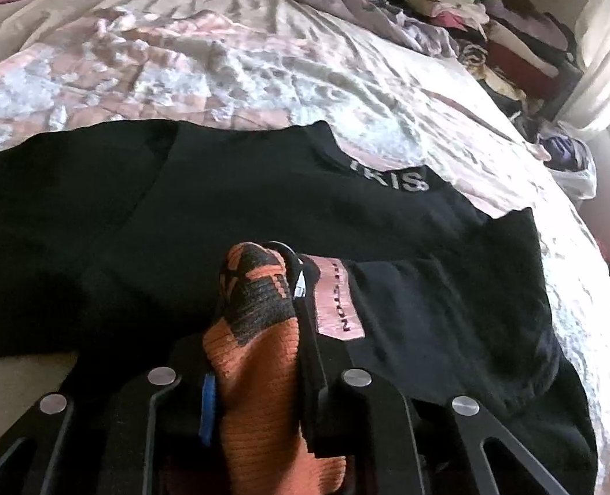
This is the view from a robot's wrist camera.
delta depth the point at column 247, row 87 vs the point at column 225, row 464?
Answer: The distance from the camera to the point at column 247, row 87 exceeds that to the point at column 225, row 464 by 26.2 cm.
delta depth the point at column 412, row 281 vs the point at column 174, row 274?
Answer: The distance from the camera to the point at column 412, row 281 exceeds that to the point at column 174, row 274 by 7.1 cm.
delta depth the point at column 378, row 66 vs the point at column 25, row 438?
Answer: The distance from the camera to the point at column 378, row 66 exceeds that to the point at column 25, row 438 by 55.0 cm.
